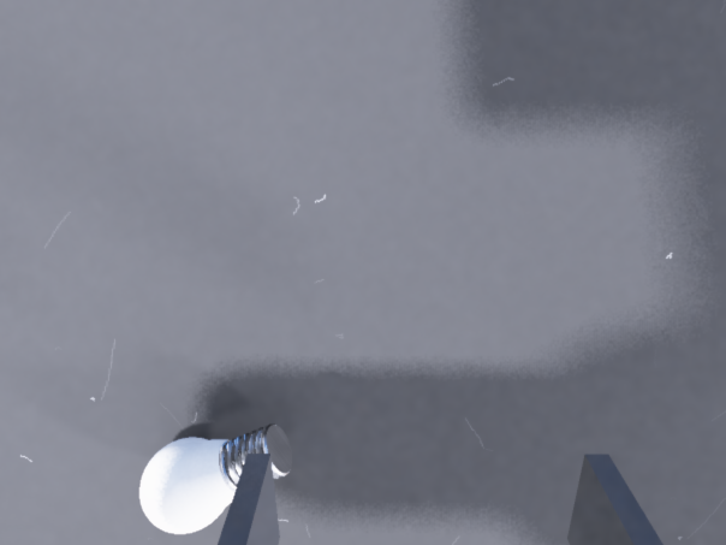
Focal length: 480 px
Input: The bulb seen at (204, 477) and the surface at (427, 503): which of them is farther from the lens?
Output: The surface at (427, 503).
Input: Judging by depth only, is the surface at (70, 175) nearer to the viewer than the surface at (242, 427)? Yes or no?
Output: Yes.
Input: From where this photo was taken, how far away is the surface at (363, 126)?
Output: Roughly 92 millimeters.
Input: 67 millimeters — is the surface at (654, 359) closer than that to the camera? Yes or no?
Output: No.
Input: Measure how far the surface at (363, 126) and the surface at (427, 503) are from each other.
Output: Roughly 98 millimeters.
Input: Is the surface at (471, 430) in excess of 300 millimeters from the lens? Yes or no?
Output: No.
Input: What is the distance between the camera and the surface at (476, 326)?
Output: Roughly 108 millimeters.
